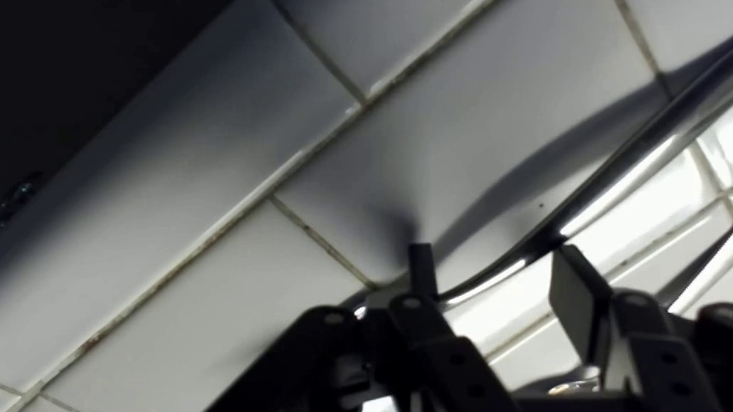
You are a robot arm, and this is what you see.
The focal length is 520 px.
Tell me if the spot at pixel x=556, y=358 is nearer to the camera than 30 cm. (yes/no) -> Yes.
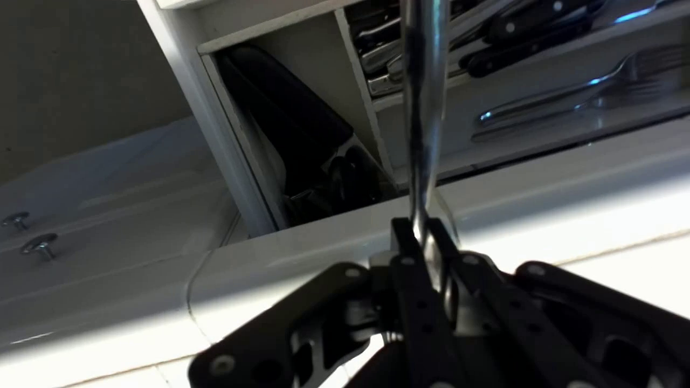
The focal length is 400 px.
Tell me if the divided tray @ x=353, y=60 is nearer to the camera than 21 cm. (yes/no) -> No.
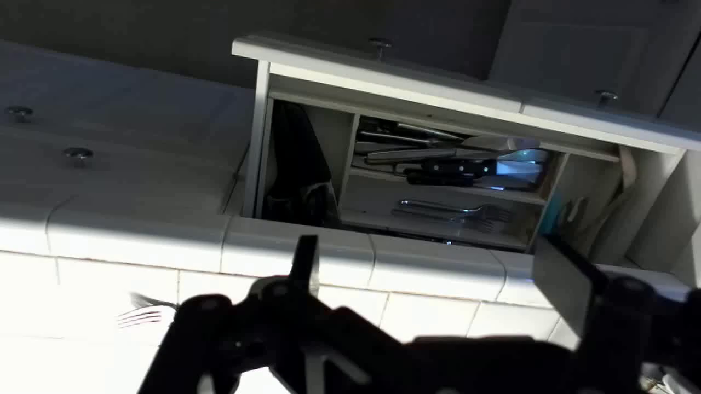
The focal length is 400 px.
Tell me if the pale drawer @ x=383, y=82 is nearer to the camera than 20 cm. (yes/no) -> No.
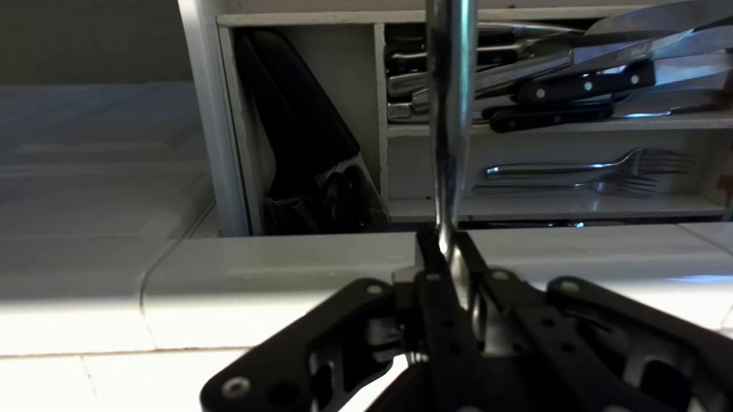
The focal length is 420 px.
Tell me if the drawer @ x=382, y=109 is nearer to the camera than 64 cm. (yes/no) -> Yes.
